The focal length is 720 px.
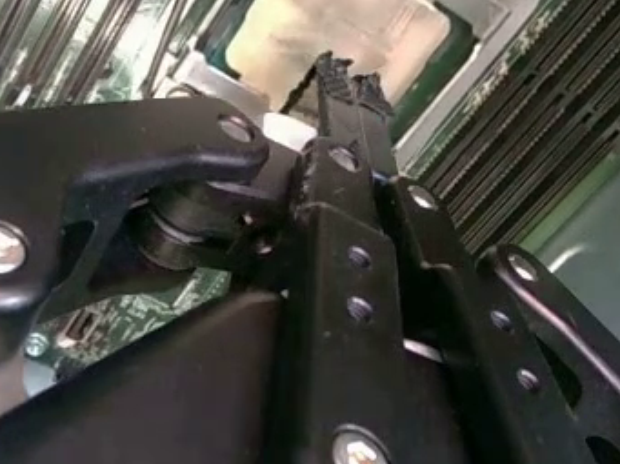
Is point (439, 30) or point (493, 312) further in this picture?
point (439, 30)

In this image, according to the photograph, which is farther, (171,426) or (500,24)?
(500,24)

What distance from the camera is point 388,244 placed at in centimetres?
10.1

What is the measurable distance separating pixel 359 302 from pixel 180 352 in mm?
22

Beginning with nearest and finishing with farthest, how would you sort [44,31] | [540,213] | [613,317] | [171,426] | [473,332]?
1. [171,426]
2. [473,332]
3. [44,31]
4. [613,317]
5. [540,213]

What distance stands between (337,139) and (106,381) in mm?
75

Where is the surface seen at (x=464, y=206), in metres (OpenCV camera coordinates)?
(0.043, -0.007, 0.205)

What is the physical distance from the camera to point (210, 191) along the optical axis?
107mm

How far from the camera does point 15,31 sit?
0.166 metres

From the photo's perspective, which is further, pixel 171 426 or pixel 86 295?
pixel 86 295

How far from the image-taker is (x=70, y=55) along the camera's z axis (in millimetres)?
171

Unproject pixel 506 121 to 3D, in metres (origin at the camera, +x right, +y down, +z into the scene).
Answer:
(0.052, -0.030, 0.191)

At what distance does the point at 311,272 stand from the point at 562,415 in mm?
33

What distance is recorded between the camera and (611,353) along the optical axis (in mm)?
111

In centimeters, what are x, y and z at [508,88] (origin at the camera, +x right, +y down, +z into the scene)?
(5.1, -3.7, 18.3)

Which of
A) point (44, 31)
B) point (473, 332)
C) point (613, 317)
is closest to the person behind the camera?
point (473, 332)

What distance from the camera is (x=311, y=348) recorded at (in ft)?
0.244

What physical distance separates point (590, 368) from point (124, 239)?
0.070m

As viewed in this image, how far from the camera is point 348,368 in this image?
0.245ft

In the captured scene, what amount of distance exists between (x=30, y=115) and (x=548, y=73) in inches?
5.45

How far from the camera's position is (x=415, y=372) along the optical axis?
91 millimetres

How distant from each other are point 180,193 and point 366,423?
4.9 cm

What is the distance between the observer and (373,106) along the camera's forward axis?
15.3cm
